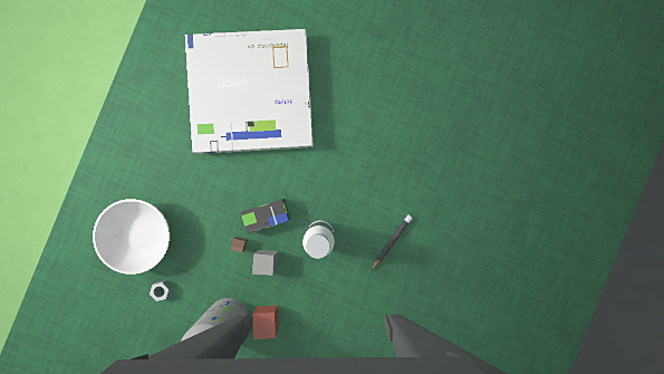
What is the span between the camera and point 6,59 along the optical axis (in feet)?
4.741

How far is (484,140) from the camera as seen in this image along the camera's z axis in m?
0.507

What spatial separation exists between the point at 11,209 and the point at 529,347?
197.6cm

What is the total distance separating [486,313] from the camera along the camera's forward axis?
20.18 inches

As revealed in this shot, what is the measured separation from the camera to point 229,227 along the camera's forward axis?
509 millimetres

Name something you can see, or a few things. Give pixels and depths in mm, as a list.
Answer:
- bottle (318,239): 411 mm
- pen (392,240): 501 mm
- block (265,322): 484 mm
- cube (265,262): 480 mm
- box (266,216): 485 mm
- bowl (131,236): 505 mm

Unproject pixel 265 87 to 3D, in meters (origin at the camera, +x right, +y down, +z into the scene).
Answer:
(-0.100, -0.148, 0.480)

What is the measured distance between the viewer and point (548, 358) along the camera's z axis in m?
0.514

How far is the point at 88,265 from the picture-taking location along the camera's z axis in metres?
0.510

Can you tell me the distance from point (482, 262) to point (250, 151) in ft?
1.341

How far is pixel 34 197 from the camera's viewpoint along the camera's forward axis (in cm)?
145.7

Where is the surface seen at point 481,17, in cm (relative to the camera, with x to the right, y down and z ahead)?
(23.8, -27.0, 50.4)

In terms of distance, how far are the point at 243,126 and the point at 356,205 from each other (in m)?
0.210

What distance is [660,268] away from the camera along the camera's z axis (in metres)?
0.442

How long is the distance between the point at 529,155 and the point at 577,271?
20.3 cm
